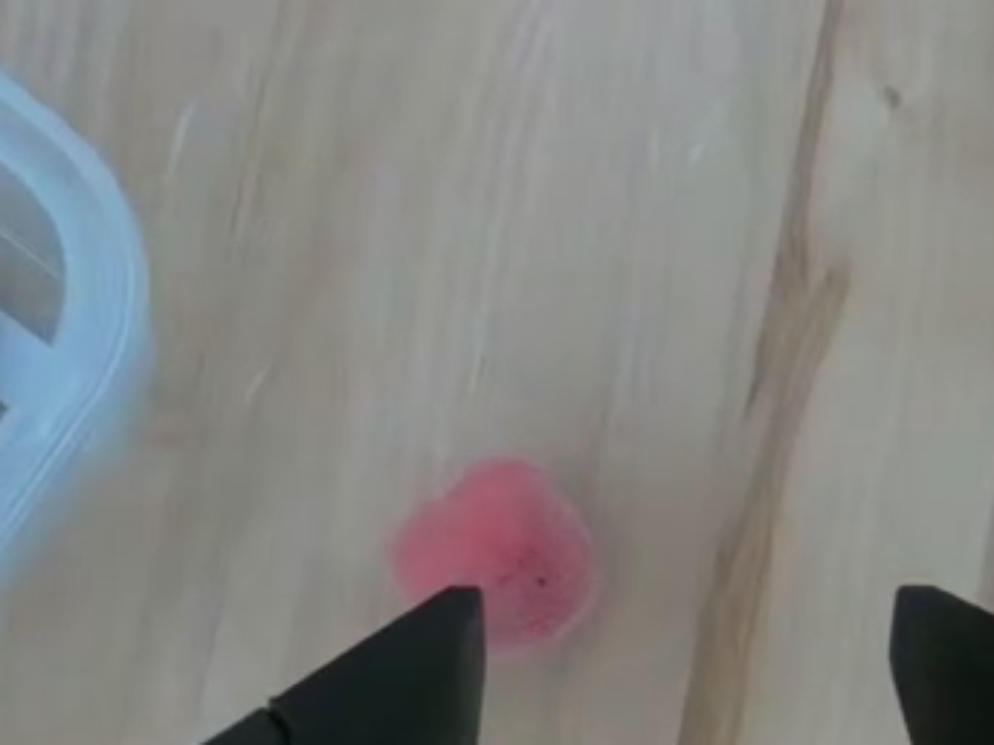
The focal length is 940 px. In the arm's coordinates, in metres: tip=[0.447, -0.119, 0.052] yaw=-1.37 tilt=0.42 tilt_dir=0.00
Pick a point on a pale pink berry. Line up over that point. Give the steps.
Pale pink berry: pixel (497, 555)
Spot straight below the gripper: (642, 602)
Offset right in the image ≈ -0.025 m
Offset up in the image ≈ 0.008 m
Image right, in the arm's axes = (cos(yaw), sin(yaw)) = (cos(-1.37), sin(-1.37)) = (0.199, -0.980)
Image up, in the arm's axes = (-sin(yaw), cos(yaw)) = (0.980, 0.199)
Move = offset right × image right + offset up × image up = -0.025 × (0.199, -0.980) + 0.008 × (0.980, 0.199) = (0.003, 0.026) m
Target = tip + move = (0.447, -0.119) + (0.003, 0.026) = (0.450, -0.093) m
Distance to move = √(0.003² + 0.026²) = 0.026 m
Lined up already (within 0.02 m)? 0.026 ≥ 0.02, so no
